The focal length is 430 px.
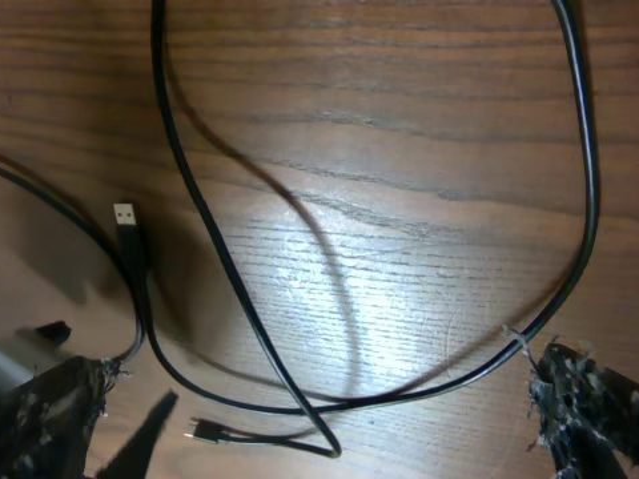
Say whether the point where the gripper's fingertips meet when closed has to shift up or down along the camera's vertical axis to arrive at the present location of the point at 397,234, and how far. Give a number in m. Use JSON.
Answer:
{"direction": "up", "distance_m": 0.037}

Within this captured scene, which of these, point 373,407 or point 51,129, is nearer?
point 51,129

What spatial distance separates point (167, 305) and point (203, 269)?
41 mm

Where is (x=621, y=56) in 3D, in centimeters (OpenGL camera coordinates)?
(10.7, 6.5, -15.5)

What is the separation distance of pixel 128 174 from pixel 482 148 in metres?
0.175

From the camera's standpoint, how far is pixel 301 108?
0.621ft

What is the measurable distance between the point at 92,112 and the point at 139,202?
5.1 centimetres

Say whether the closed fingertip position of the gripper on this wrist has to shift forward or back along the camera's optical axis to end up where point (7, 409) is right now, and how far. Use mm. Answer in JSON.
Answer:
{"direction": "back", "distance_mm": 26}

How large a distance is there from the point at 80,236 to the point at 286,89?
0.518 ft

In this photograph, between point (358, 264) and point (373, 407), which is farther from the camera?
point (373, 407)

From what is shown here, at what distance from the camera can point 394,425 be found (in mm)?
262

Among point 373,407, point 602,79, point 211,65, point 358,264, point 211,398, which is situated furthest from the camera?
point 211,398

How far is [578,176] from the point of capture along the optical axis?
17.6cm

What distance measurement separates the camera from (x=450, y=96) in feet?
0.570

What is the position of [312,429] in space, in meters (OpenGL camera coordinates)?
(-0.005, -0.123, -0.281)

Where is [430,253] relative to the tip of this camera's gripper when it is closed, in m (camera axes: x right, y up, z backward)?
(0.056, 0.028, -0.111)

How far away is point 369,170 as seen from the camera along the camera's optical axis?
0.195 meters

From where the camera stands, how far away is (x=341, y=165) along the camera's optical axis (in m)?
0.197

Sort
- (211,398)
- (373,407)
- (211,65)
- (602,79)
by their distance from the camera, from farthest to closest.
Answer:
(211,398) → (373,407) → (211,65) → (602,79)

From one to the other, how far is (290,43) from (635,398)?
0.539 ft

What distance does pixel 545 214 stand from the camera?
0.186 m

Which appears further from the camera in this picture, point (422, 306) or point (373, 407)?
point (373, 407)

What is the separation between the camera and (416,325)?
226 mm

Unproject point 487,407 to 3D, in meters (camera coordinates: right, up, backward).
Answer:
(0.093, -0.093, -0.240)

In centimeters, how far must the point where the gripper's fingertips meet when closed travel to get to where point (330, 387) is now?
17.5

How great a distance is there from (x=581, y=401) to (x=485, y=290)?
133 mm

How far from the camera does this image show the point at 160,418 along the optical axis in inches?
9.39
